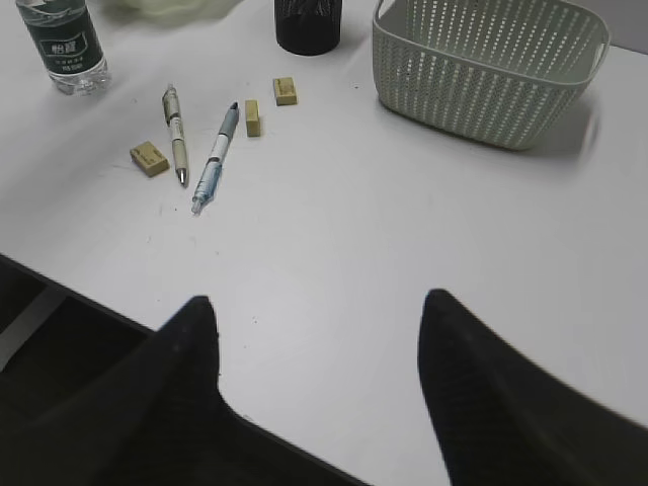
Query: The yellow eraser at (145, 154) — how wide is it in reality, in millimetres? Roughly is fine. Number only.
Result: 24
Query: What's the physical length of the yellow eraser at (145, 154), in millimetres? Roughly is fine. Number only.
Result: 34
